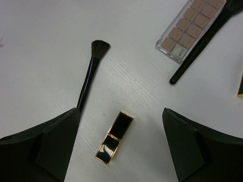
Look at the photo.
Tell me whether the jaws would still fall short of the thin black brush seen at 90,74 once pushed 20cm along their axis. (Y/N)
N
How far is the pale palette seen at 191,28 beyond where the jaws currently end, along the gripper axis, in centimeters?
14.8cm
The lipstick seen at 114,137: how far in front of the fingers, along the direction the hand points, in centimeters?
0.6cm
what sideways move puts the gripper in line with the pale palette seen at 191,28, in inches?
right: 4.5in
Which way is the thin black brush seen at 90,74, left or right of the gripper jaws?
left
